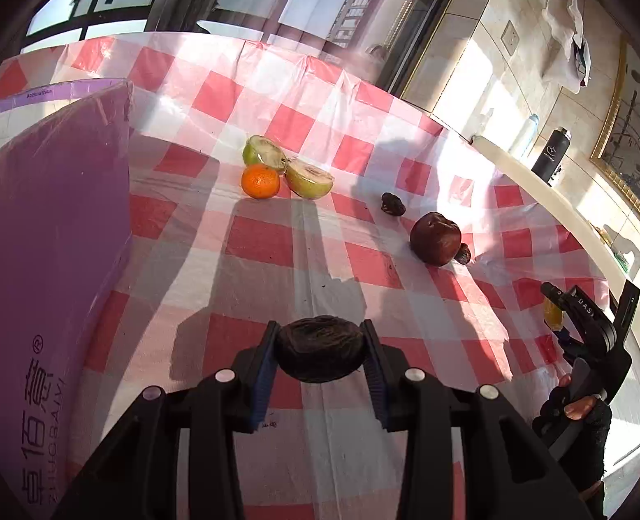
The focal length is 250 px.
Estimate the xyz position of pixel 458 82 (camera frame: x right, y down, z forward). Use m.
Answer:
(0.317, -0.411, 0.411)

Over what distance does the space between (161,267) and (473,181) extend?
502 millimetres

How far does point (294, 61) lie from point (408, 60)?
38.0 cm

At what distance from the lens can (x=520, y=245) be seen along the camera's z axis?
34.5cm

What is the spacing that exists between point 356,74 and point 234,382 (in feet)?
2.272

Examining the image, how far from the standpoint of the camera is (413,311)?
0.223m

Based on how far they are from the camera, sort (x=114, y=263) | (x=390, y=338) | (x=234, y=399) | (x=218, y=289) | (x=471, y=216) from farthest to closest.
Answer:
(x=471, y=216) > (x=390, y=338) > (x=218, y=289) > (x=114, y=263) > (x=234, y=399)

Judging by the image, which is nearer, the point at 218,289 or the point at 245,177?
the point at 218,289

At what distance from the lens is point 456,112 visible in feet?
1.583

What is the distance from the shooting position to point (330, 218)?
289 millimetres

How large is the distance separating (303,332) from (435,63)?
2.090ft

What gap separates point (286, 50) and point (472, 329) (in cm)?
40.8

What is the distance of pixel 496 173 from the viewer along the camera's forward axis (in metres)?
0.404

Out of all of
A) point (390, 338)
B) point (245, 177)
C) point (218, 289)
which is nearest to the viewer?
point (218, 289)

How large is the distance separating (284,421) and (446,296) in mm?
230

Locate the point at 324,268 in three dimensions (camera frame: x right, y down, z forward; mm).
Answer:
(4, 7, 220)

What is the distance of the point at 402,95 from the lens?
1.652 ft

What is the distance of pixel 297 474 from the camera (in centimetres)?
9.3

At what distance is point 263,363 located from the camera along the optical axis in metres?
0.083

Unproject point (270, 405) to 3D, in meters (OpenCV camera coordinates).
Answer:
(-0.027, 0.078, 0.119)

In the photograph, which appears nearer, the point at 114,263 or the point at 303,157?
the point at 114,263

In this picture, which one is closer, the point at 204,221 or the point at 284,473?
the point at 284,473

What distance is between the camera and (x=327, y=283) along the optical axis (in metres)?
0.207
